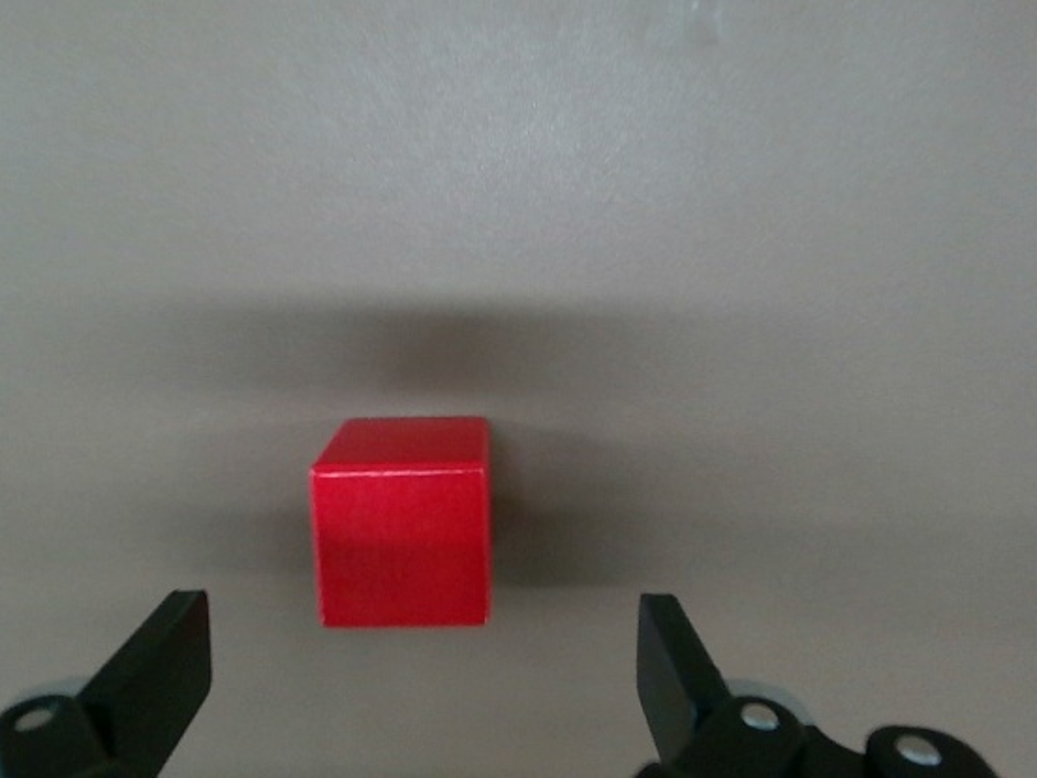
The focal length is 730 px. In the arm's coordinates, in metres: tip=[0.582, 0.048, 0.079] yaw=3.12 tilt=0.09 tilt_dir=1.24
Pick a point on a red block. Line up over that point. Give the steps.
Red block: at (401, 521)
Spot straight below the gripper: (437, 540)
Offset right in the image ≈ -0.009 m
Offset up in the image ≈ 0.005 m
Image right, in the arm's axes = (cos(yaw), sin(yaw)) = (cos(3.12), sin(3.12)) = (-1.000, 0.022)
Image up, in the arm's axes = (-sin(yaw), cos(yaw)) = (-0.022, -1.000)
Move = offset right × image right + offset up × image up = -0.009 × (-1.000, 0.022) + 0.005 × (-0.022, -1.000) = (0.009, -0.005) m
New position = tip + move = (0.582, 0.048) + (0.009, -0.005) = (0.591, 0.043) m
Length of the move = √(0.009² + (-0.005)²) = 0.010 m
Lined up to begin with (within 0.02 m)? 0.010 < 0.02, so yes
